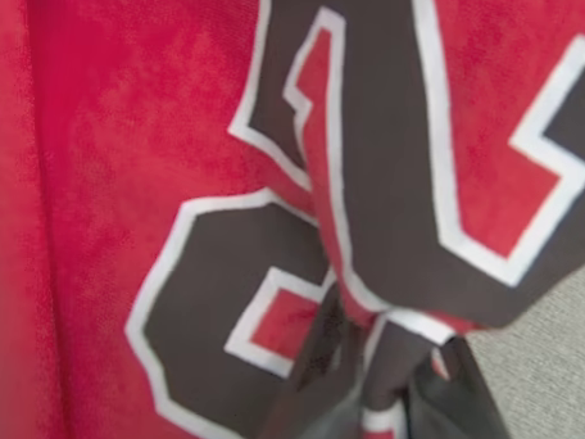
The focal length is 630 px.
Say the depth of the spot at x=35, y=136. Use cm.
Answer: 11.7
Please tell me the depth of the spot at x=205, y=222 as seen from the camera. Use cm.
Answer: 11.0
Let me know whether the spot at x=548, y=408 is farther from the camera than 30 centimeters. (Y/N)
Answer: N
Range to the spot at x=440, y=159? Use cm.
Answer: 7.8
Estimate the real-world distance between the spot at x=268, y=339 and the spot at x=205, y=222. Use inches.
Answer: 0.9
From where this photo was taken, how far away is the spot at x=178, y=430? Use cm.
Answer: 10.5
